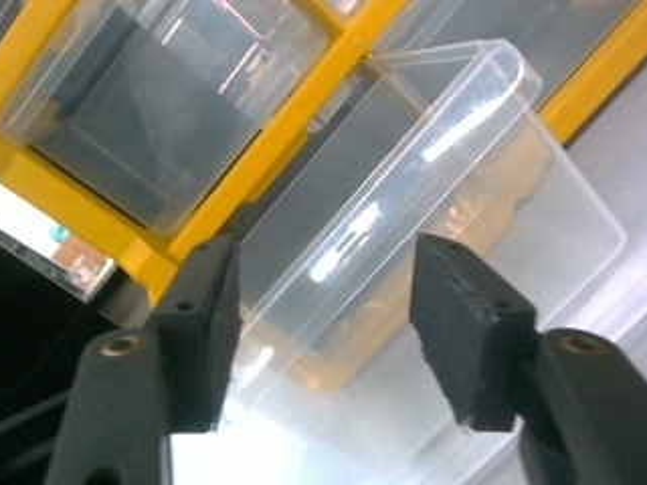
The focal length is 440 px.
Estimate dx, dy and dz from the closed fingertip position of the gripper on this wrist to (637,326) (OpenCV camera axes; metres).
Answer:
(0.103, 0.020, 0.037)

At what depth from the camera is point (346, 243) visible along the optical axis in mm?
97

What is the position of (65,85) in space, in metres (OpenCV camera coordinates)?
(-0.099, -0.060, 0.159)

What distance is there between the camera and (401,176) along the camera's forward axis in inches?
3.71

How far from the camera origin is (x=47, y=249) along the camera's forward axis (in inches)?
41.92

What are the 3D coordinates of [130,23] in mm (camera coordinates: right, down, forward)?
(-76, -87, 166)

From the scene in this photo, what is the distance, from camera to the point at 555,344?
0.06 meters

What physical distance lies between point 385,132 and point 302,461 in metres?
0.17

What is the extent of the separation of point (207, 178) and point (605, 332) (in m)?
0.16

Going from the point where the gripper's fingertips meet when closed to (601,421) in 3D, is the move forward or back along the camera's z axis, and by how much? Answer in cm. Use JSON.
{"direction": "back", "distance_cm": 6.4}

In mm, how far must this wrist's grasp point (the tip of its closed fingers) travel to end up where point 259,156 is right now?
88

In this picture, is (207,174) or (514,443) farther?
(207,174)

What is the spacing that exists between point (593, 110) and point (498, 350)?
20.9cm

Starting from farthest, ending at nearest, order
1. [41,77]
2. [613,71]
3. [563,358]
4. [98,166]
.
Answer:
[613,71], [98,166], [41,77], [563,358]

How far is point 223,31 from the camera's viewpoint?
0.18 meters

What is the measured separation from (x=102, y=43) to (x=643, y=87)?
0.24m

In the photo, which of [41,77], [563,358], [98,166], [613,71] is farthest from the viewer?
[613,71]

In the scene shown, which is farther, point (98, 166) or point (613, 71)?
point (613, 71)

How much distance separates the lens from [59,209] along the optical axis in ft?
0.56

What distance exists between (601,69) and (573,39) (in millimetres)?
19

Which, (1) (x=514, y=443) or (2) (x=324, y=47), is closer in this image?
(1) (x=514, y=443)

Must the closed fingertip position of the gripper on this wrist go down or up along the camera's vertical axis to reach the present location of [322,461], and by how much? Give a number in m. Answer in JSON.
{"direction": "down", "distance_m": 0.100}

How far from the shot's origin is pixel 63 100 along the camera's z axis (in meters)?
0.16

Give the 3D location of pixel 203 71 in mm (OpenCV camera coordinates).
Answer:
(-50, -72, 179)

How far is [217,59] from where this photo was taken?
17.9 centimetres

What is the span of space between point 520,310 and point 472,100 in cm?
5.0

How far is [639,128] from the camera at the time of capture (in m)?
0.20
